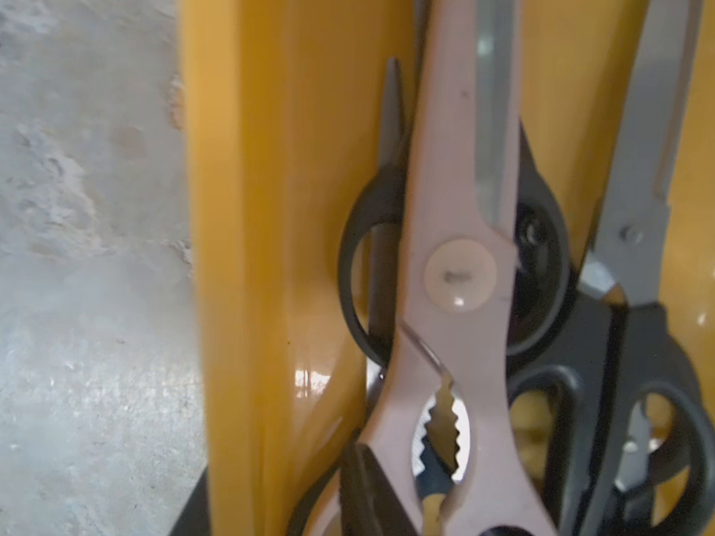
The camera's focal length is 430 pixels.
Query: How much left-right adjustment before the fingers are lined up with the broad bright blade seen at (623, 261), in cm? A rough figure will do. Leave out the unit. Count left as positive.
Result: -9
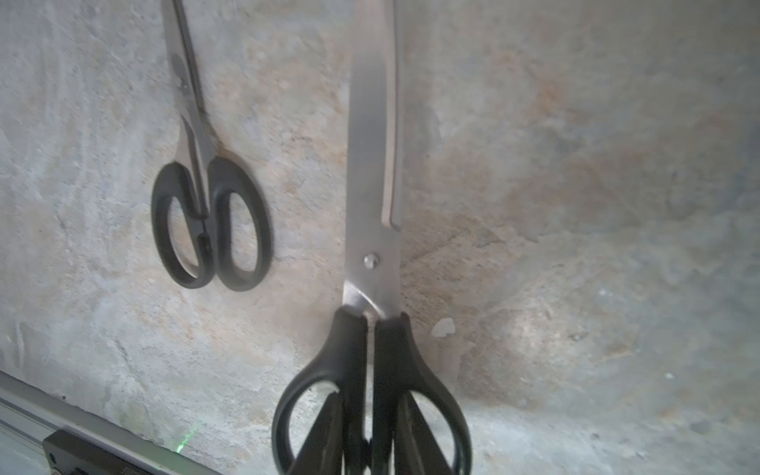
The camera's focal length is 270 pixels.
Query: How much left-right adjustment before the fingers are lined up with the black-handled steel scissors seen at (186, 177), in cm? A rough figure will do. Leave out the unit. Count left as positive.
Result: 8
